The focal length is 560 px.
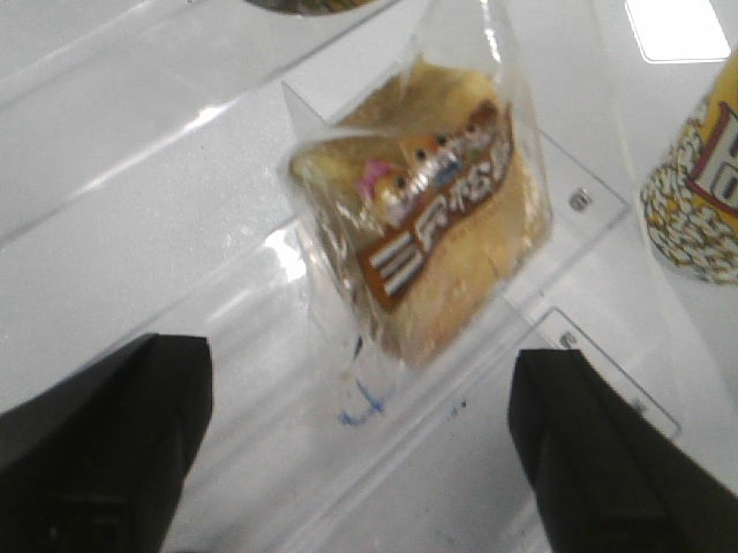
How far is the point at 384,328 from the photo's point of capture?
176 mm

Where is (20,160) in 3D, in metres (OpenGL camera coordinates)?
(-0.221, 0.057, -0.360)

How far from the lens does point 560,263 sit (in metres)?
0.342

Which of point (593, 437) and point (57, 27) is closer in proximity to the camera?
point (593, 437)

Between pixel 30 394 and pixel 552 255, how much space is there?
11.78 inches

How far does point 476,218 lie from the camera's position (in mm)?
174

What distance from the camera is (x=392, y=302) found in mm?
168

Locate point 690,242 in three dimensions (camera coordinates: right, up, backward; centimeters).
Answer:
(17.9, 0.5, -31.9)

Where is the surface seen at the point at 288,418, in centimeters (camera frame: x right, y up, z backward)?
(-4.2, -8.7, -29.5)

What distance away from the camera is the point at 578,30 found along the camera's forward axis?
428mm

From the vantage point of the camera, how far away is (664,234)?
1.094 ft

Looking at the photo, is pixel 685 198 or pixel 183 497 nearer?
pixel 183 497

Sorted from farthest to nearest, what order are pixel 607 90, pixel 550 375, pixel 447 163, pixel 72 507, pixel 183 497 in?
pixel 607 90 > pixel 183 497 > pixel 447 163 > pixel 550 375 > pixel 72 507

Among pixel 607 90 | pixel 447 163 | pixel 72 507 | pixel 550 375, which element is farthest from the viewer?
pixel 607 90

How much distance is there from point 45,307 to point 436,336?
0.241 m

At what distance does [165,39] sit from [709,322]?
40.2cm

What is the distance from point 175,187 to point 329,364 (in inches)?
5.84

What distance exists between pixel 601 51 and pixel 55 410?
43.5 cm

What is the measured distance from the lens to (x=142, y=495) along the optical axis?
74mm

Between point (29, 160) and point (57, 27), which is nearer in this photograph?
point (29, 160)

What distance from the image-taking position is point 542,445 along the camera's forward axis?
9.0 centimetres

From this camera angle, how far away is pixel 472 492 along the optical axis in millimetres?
283

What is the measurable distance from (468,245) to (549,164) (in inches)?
8.80
